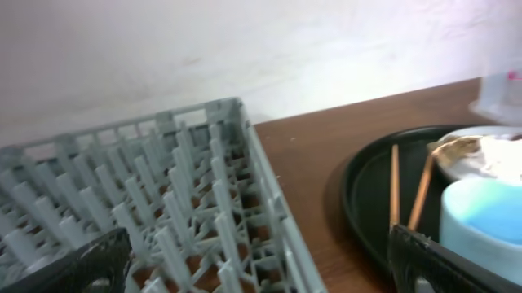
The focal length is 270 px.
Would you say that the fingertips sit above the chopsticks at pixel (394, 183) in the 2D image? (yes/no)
No.
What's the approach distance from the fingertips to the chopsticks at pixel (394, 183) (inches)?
Still 9.4 inches.
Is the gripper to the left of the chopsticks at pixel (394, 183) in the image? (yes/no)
Yes.
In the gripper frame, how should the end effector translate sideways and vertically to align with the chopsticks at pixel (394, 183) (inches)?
Shift 7.3 inches to the right and 5.4 inches down.
